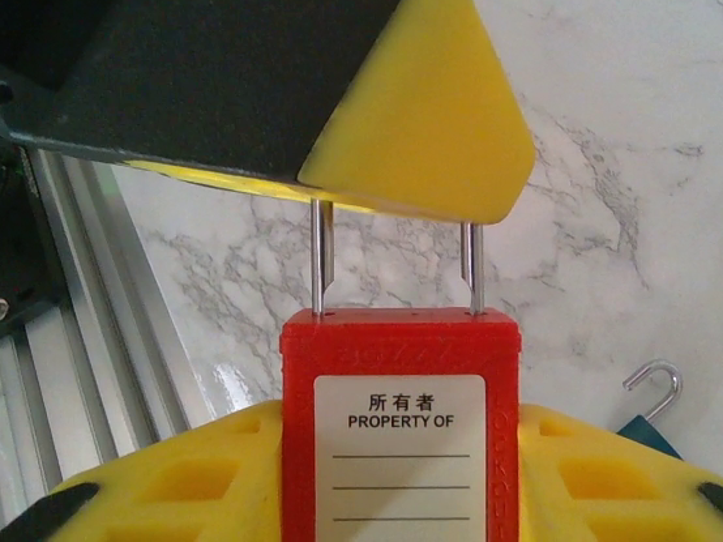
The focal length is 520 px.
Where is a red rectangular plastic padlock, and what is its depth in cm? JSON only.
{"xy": [401, 451], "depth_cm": 7.9}
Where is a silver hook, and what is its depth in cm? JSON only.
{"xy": [659, 365], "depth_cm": 21.1}
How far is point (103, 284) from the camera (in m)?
0.294
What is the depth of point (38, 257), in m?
0.296
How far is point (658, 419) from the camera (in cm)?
21.5
